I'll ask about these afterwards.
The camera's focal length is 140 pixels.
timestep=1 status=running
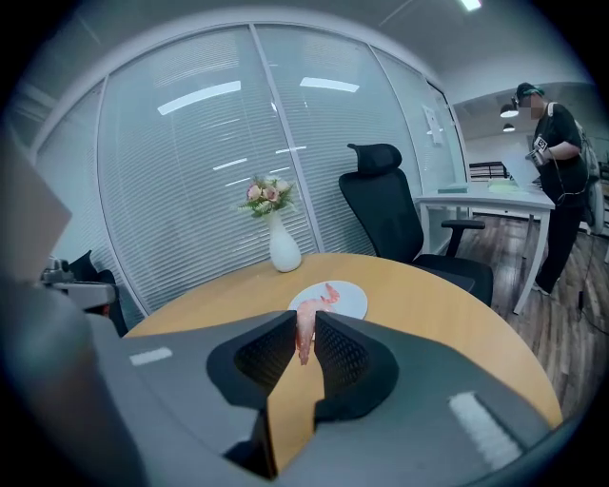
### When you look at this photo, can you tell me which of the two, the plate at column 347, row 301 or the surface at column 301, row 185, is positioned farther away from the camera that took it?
surface at column 301, row 185

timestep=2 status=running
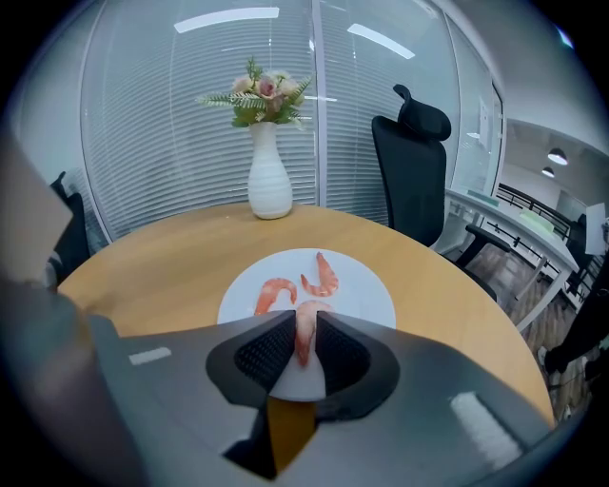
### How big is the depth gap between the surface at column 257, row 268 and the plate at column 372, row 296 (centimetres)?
3.8

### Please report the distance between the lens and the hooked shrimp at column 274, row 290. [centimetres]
13.4

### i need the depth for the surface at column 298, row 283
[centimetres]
14.1

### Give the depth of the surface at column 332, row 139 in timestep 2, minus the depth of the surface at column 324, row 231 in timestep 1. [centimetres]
-29.2

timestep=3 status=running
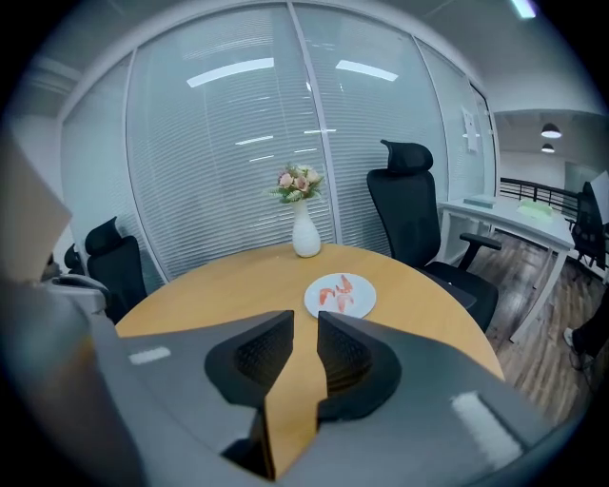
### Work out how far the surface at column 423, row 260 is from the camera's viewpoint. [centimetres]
66.5

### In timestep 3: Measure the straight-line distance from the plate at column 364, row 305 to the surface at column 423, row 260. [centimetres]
68.0

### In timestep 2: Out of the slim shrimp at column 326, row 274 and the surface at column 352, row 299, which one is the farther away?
slim shrimp at column 326, row 274

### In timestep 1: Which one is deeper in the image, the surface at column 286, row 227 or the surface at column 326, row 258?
surface at column 286, row 227

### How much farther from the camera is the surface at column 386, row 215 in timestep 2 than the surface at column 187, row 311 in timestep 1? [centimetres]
36.0

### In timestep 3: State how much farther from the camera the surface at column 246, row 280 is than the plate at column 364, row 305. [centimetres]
18.3

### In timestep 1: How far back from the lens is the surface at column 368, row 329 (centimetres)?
6.6

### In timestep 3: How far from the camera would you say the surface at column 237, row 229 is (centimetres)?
68.9

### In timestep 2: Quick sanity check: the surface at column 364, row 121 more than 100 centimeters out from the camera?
No.

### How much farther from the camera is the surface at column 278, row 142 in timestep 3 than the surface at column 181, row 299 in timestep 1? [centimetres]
13.3

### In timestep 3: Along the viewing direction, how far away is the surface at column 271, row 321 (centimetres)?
7.4

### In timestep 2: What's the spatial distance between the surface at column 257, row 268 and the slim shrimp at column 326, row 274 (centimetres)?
7.8

